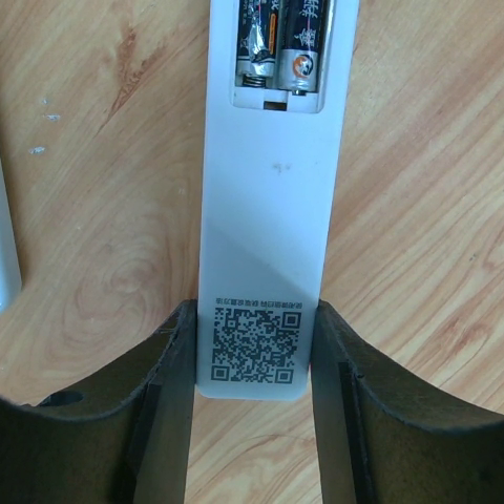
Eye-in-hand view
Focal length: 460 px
Query: The small battery at 302,58 moves left: farther from gripper?
Result: nope
Query: In reach or out of reach: with a 3.4 cm straight-line reach from the fingertips, is the dark grey battery at 263,68 within reach?
Result: nope
